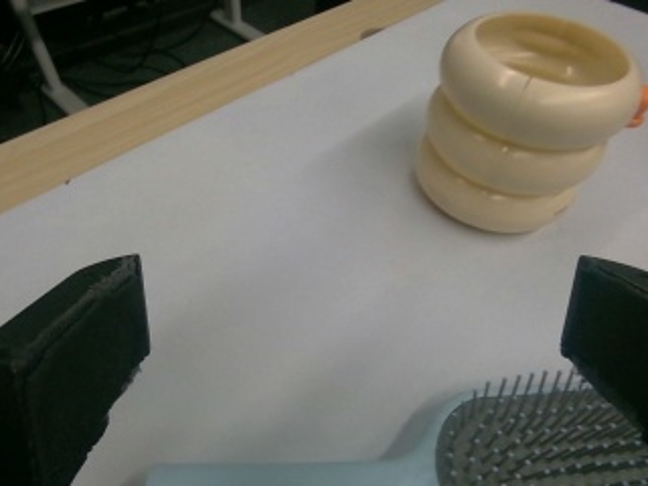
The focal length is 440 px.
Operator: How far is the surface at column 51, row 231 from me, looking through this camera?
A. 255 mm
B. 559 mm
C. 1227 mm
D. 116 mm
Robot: A
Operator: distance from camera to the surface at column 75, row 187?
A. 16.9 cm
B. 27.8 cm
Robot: B
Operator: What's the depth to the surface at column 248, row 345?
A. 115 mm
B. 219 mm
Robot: B
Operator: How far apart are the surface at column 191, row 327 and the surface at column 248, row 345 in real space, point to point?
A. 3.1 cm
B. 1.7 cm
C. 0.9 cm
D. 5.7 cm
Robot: A
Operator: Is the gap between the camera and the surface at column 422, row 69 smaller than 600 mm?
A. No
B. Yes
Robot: B
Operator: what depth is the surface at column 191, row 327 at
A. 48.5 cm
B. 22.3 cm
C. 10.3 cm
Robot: B
